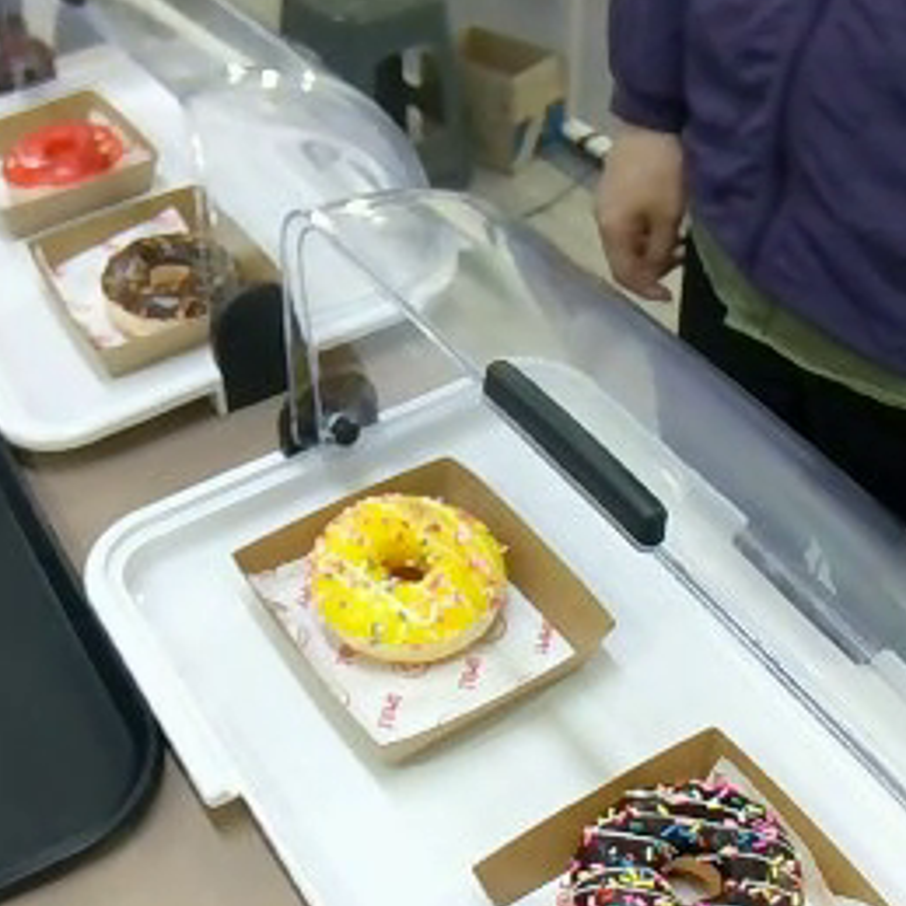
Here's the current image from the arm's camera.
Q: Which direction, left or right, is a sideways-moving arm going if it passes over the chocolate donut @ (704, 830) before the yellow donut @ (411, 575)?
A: Left
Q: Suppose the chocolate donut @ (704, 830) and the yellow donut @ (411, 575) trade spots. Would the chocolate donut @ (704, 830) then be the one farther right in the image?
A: No
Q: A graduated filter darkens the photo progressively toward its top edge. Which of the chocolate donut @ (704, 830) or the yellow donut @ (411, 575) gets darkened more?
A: The yellow donut
